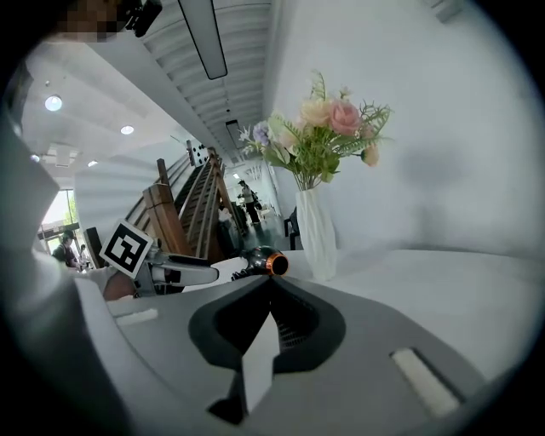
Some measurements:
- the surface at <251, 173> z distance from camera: 438.6 cm
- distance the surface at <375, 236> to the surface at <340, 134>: 65.5 cm
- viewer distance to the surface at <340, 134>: 12.9 cm
